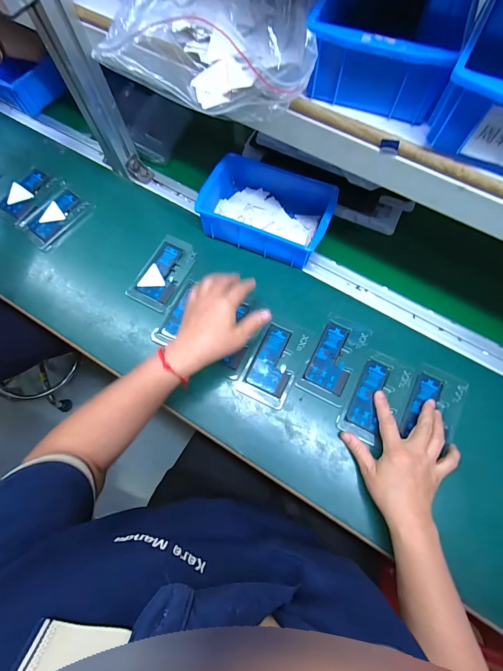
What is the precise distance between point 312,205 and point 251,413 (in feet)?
1.204

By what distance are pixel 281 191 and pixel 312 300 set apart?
206mm

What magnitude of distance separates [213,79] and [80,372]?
1.101 m

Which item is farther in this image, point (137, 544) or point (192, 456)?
point (192, 456)

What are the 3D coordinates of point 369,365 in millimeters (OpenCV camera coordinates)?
(174, 45, 462)

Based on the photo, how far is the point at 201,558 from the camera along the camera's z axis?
24.2 centimetres

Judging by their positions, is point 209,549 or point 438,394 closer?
point 209,549

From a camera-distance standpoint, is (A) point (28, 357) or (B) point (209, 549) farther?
(A) point (28, 357)

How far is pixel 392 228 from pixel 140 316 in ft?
1.483

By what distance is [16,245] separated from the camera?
670 mm

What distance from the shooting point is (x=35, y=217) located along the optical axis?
551mm

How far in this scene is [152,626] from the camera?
0.167 meters

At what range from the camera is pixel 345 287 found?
1.694 ft

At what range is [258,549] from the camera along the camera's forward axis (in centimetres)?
27.8

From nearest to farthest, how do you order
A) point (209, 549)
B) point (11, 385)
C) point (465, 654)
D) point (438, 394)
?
point (209, 549) → point (465, 654) → point (438, 394) → point (11, 385)

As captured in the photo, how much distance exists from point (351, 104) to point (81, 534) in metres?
0.452

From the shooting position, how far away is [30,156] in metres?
0.603

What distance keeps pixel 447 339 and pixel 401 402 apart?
13.6 cm

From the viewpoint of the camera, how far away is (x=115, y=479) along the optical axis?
4.918 feet

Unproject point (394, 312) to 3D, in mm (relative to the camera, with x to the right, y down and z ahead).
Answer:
(231, -37, 503)

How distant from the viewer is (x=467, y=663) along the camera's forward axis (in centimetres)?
30.9

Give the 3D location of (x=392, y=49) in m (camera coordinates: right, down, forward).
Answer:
(0.116, -0.235, 0.256)

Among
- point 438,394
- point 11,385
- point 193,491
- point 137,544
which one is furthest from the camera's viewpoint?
point 11,385
